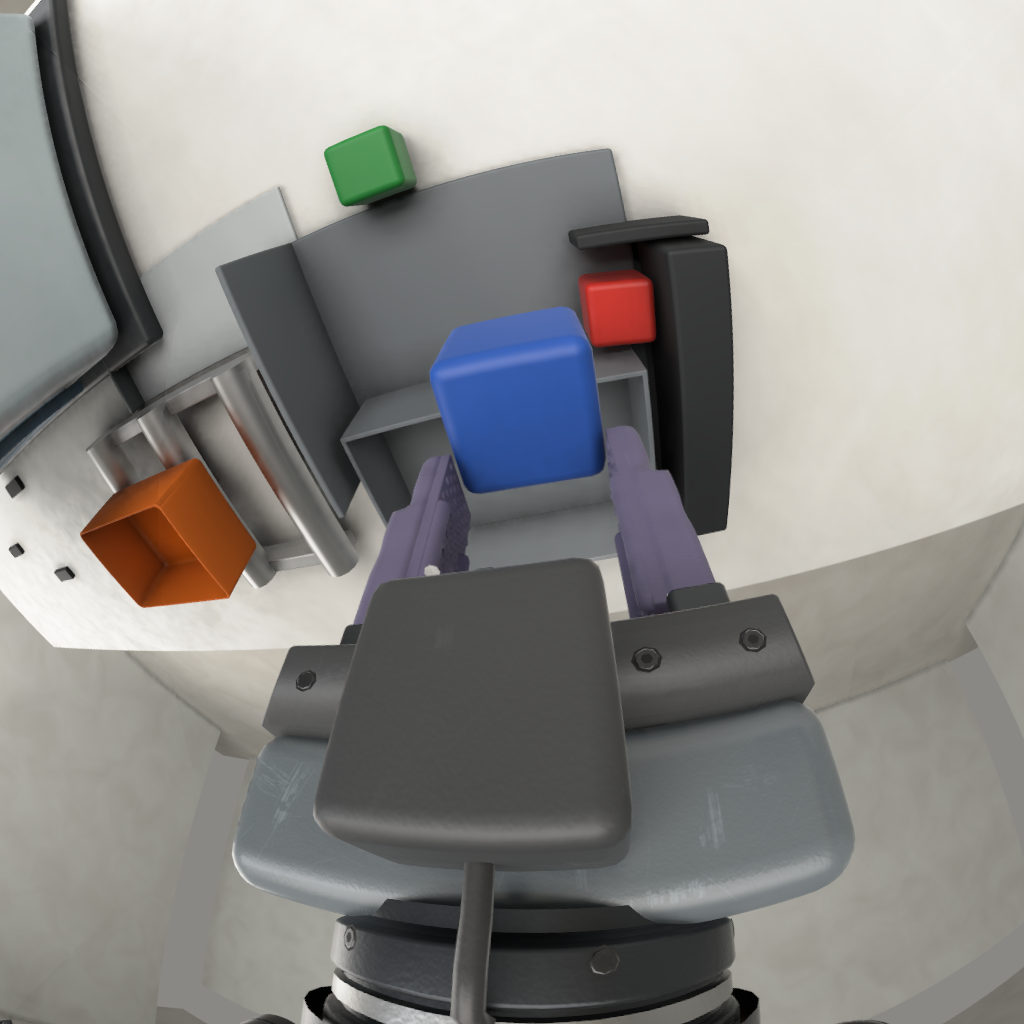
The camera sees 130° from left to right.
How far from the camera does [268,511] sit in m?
0.506

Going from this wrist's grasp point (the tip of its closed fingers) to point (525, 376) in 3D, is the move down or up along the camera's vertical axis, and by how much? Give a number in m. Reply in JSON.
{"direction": "up", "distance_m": 0.027}

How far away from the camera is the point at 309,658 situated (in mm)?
79

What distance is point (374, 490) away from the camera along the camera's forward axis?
0.378 meters

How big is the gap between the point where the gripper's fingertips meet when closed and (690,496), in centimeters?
26.0

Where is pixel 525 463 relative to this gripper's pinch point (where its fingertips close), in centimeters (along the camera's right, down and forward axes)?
(-0.3, -0.3, -0.7)

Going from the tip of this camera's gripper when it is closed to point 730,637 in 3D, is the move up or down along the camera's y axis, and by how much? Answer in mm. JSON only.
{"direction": "down", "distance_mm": 33}

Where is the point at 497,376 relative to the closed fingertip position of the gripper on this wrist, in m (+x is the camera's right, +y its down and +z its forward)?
(-0.012, -0.027, -0.026)

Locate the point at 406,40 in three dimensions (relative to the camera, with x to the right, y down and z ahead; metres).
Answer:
(-0.082, -0.366, 0.204)

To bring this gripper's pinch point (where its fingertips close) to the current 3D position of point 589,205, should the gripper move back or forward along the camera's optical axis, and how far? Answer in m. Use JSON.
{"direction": "forward", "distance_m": 0.136}

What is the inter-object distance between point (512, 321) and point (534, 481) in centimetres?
5.9

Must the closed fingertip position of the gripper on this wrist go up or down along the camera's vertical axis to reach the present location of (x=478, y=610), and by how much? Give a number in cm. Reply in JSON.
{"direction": "down", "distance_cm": 2.5}

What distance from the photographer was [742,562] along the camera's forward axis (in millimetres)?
552

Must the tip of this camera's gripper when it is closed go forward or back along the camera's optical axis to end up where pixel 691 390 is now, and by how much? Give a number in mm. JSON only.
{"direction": "forward", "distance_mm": 152}

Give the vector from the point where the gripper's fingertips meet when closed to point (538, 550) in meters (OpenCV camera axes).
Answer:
(0.018, 0.051, 0.277)

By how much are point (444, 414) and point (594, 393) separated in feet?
0.158

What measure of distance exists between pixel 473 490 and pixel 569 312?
0.242 feet

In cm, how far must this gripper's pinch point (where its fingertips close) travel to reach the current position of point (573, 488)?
30.0

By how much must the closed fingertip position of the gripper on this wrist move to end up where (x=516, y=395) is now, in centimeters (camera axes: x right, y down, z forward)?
(-0.6, -2.2, -2.2)

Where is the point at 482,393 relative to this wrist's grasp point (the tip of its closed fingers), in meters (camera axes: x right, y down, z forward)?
(-0.017, -0.023, -0.023)
